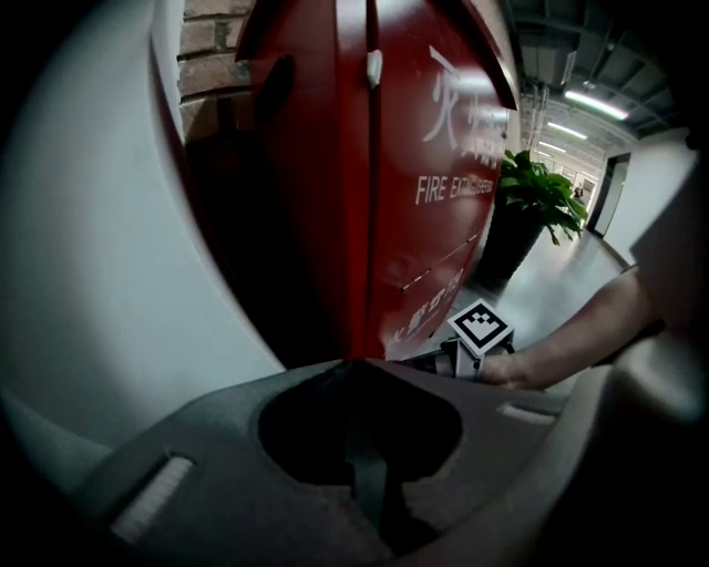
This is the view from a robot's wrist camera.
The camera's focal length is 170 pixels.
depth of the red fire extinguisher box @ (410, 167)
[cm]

I'd say 7.6cm.

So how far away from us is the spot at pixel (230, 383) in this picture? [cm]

Roughly 8.9cm.

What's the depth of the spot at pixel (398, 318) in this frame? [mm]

Maybe 181mm.

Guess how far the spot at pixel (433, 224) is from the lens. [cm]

12.4cm or so.

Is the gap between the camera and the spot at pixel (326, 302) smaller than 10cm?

No

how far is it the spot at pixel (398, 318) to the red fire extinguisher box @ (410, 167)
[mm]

It's about 149mm.

